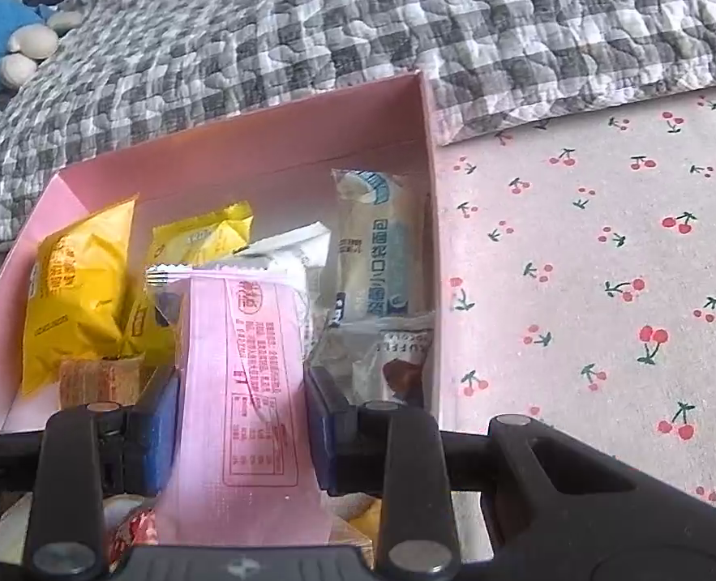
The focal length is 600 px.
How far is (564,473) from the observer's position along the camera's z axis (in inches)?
3.29

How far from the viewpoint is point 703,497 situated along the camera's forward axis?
17.6 cm

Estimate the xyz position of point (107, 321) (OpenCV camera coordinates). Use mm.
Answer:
(-121, 16, 277)

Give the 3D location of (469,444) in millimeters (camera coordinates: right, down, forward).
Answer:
(19, 26, 98)

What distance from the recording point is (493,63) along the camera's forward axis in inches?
12.23

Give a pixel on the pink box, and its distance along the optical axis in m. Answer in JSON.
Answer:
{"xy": [238, 145], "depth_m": 0.337}

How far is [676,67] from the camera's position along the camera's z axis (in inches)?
11.32

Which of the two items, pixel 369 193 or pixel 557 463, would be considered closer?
pixel 557 463

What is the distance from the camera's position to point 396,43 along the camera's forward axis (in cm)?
32.8

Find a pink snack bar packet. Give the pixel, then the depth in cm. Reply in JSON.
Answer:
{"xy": [246, 388], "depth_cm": 13.2}

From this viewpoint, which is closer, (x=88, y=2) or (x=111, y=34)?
(x=111, y=34)

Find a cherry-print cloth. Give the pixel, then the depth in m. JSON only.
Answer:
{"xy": [692, 275], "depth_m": 0.232}

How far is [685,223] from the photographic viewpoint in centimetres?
24.9

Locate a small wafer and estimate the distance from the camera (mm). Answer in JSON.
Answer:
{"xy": [92, 380], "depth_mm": 251}

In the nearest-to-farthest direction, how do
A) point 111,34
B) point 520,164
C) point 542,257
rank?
point 542,257 < point 520,164 < point 111,34

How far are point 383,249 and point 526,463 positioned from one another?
0.182 m

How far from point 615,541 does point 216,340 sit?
0.337 ft

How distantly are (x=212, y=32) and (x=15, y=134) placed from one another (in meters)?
0.198

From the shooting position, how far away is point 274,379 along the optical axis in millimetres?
136

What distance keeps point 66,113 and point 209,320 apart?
0.363m

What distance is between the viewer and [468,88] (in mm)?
317
